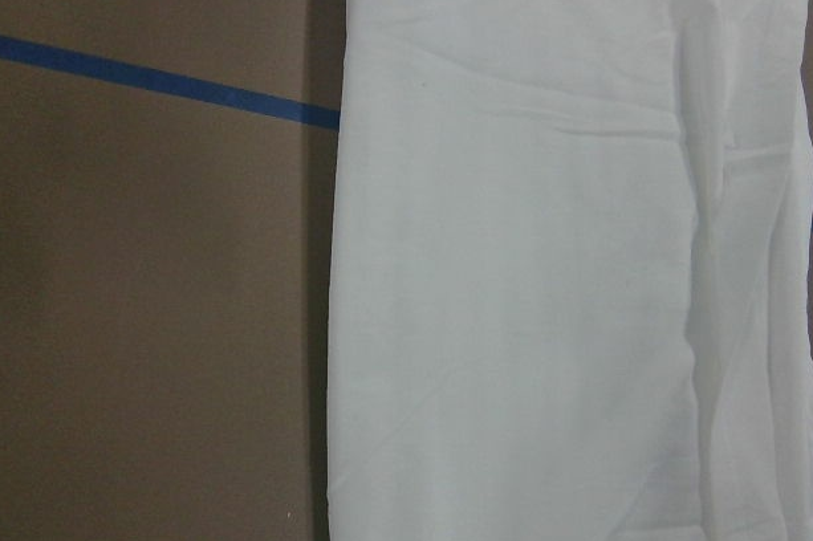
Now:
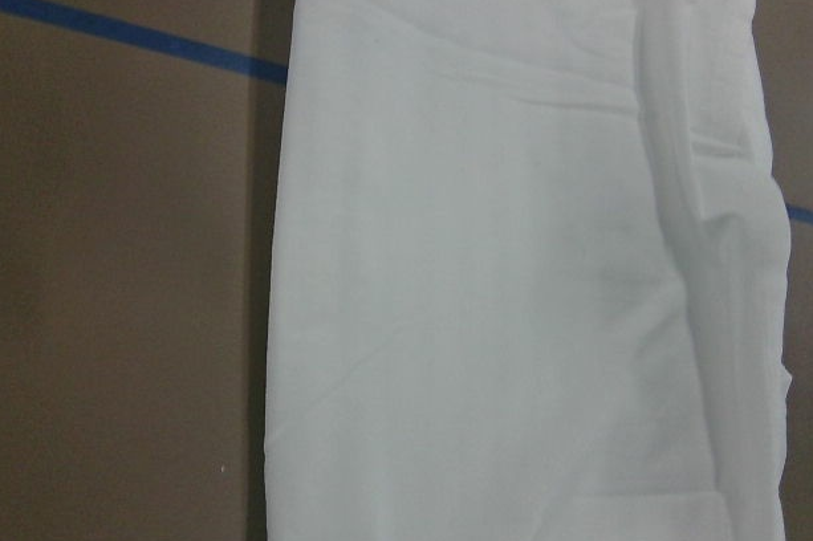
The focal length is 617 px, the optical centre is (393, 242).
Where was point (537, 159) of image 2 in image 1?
[582, 191]
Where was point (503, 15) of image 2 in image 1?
[546, 46]
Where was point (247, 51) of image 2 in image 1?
[298, 98]
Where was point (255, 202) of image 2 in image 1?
[310, 251]
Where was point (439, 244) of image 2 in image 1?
[489, 283]
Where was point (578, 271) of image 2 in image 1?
[623, 301]
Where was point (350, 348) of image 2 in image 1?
[406, 390]
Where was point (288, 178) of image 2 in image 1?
[342, 227]
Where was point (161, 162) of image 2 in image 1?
[219, 217]
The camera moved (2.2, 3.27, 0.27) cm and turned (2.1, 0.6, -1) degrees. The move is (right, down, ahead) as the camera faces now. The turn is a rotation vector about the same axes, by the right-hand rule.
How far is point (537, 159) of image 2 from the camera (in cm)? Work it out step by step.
Same point in image 1: (582, 191)
Lens distortion: small
Corrected for the turn = (582, 191) rotated by (-2.1, -0.6, 1) degrees = (575, 217)
Shift in y = 217 - 159 = 58 px
Pixels from centre = 217 - 242 = -25 px
Depth = (focal length * move down - pixels from centre * move ahead) / shift = (617 * 3.27 - (-25) * 0.27) / 58 = (2017.59 - (-6.75)) / 58 = 2024.34 / 58 = 34.9 cm
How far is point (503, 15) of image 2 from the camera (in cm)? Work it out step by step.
Same point in image 1: (546, 46)
Lens distortion: small
Corrected for the turn = (546, 46) rotated by (-2.1, -0.6, 1) degrees = (541, 74)
Shift in y = 74 - 15 = 59 px
Pixels from centre = 74 - 242 = -168 px
Depth = (focal length * move down - pixels from centre * move ahead) / shift = (617 * 3.27 - (-168) * 0.27) / 59 = (2017.59 - (-45.36)) / 59 = 2062.95 / 59 = 35.0 cm
